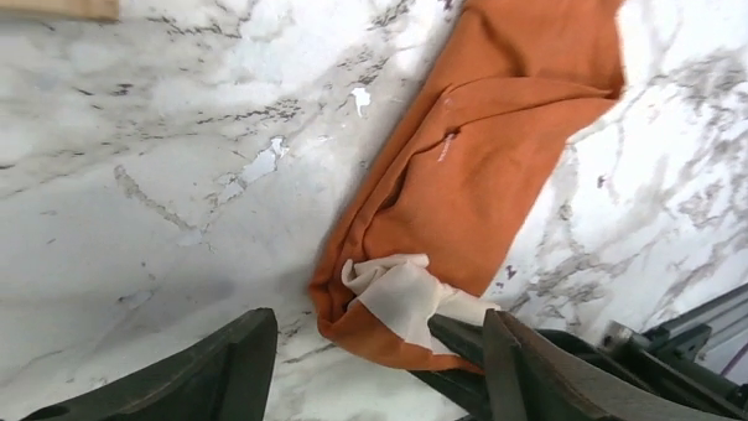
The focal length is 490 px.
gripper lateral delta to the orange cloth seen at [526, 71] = Right by 5.6 cm.
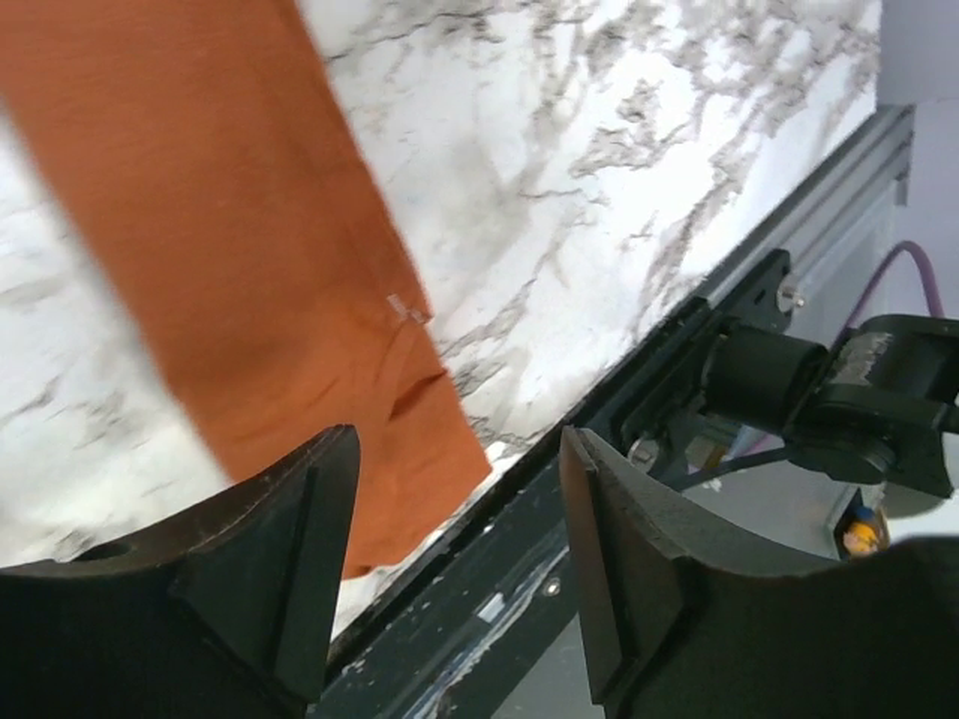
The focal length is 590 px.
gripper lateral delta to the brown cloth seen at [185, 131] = Left by 7.7 cm.
